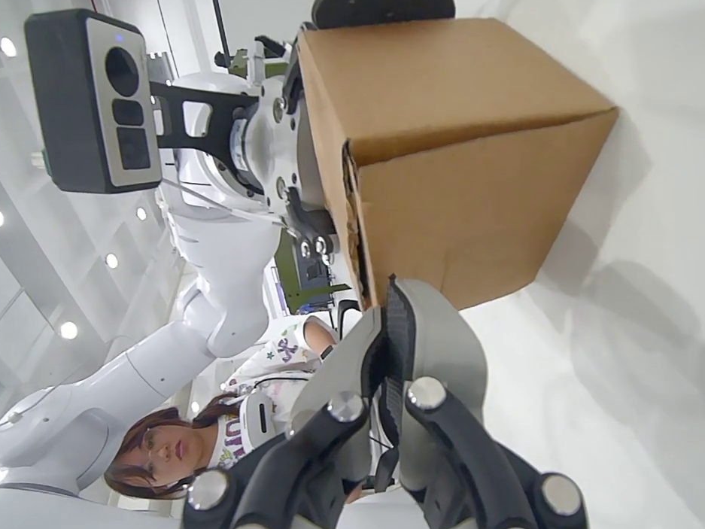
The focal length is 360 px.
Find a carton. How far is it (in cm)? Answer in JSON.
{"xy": [456, 150], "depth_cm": 9.3}
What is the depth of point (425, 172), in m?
0.095
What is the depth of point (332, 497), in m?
0.079
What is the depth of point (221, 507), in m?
0.065
